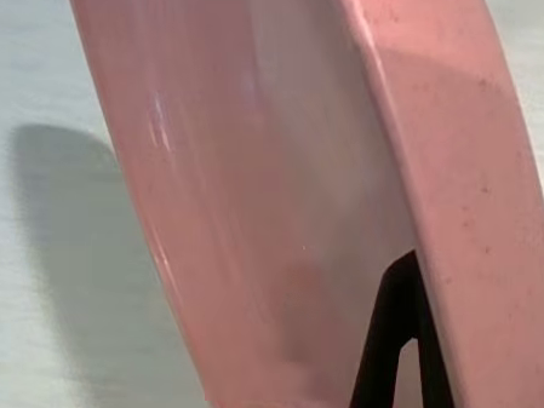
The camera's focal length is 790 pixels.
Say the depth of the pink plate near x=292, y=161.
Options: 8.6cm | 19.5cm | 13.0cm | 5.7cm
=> 19.5cm
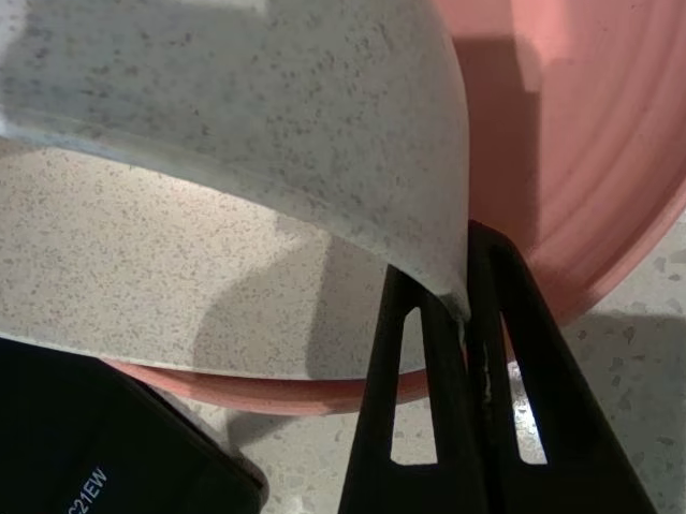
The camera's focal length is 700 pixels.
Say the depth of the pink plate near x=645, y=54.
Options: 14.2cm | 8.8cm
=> 14.2cm
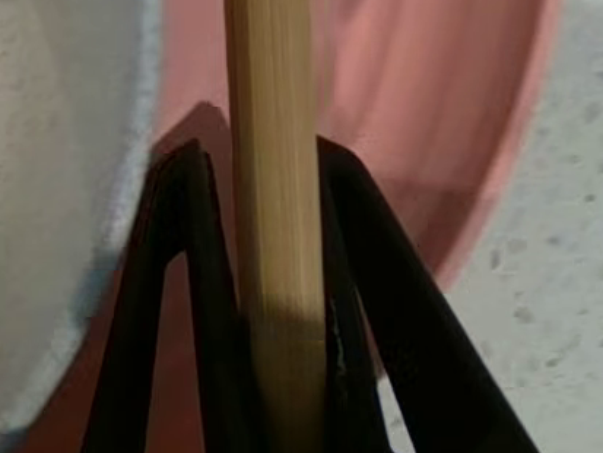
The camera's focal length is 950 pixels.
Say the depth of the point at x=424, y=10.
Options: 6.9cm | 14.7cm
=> 14.7cm
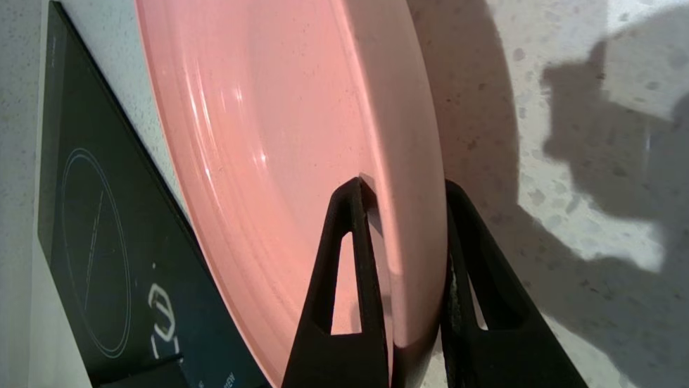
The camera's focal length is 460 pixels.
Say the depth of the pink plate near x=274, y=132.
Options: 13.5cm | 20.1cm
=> 20.1cm
